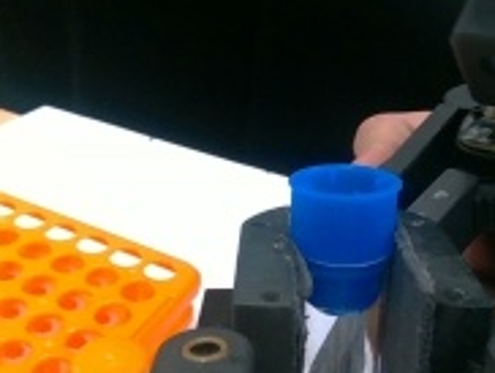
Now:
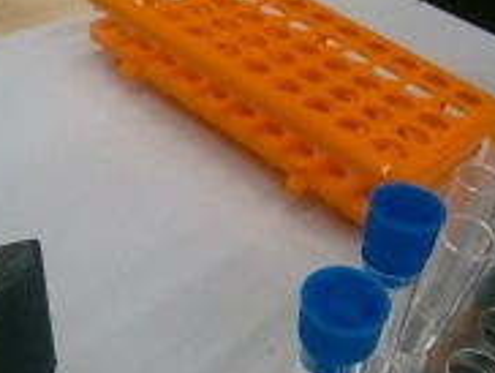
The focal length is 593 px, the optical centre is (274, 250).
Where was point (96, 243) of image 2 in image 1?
out of view
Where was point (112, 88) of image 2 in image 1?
out of view
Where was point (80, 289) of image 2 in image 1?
out of view
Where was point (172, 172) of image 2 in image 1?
out of view
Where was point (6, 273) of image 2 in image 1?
on the gripper
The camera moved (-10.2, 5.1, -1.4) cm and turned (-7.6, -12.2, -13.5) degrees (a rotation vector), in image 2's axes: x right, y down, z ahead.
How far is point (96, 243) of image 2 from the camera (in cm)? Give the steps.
Match in image 1: out of view, so can't triangulate
Depth by eye: about 27.7 cm
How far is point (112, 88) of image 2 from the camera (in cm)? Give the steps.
Match in image 1: out of view, so can't triangulate
Depth by eye: about 37.1 cm
